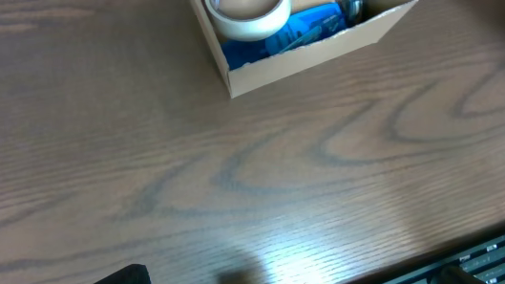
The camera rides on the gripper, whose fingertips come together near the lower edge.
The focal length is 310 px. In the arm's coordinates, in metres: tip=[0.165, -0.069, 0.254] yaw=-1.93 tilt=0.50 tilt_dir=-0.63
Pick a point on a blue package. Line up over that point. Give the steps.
Blue package: pixel (317, 23)
Spot straight below the gripper: (256, 209)
Offset right in the picture: about 0.063 m
Offset up in the picture: about 0.207 m
Picture right, in the arm's axes = (cos(yaw), sin(yaw)) = (cos(-1.93), sin(-1.93)) = (-0.352, -0.936)
Picture up, in the arm's axes = (-sin(yaw), cos(yaw)) = (0.936, -0.352)
Move = offset right * picture right + offset up * picture up = 0.063 * (-0.352, -0.936) + 0.207 * (0.936, -0.352) = (0.172, -0.132) m
New position = tip + move = (0.165, -0.069) + (0.172, -0.132) = (0.337, -0.201) m
Length of the move = sqrt(0.172^2 + (-0.132)^2) = 0.217 m
Lined up before the move (within 0.02 m)? 0.217 >= 0.02, so no
